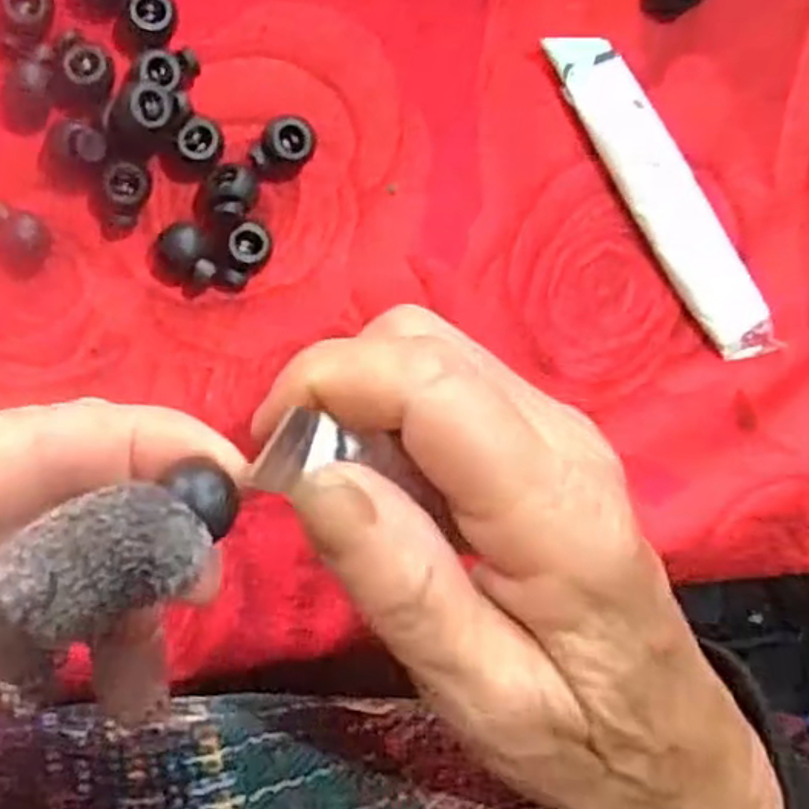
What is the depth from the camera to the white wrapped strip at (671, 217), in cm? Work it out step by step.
Edge pixels: (572, 37), (754, 356)
Real size across the view ~ 11.0 cm
Size in the image = sqrt((754 - 572)**2 + (356 - 37)**2) = 367 px
Focal length ~ 950 px
Depth = focal length * real size / size in the image = 950 * 11.0 / 367 = 28.5 cm
